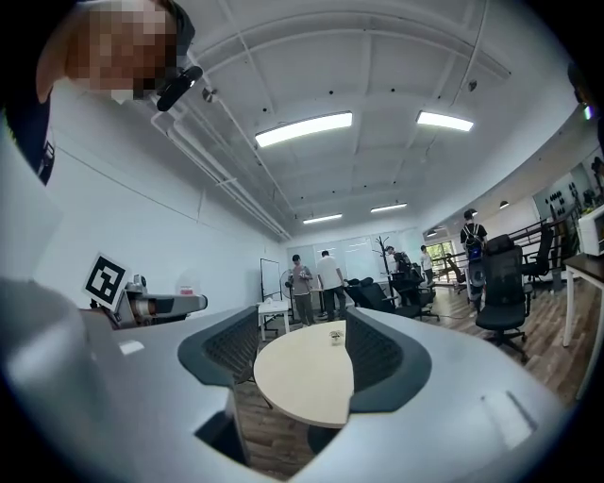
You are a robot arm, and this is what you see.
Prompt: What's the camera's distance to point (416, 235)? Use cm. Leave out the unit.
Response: 464

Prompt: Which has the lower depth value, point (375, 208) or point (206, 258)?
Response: point (206, 258)

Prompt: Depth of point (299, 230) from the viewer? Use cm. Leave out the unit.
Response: 567

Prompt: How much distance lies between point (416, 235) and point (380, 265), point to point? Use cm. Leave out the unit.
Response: 193

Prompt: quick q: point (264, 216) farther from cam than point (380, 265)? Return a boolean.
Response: false

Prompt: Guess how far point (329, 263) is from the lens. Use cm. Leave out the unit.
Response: 331

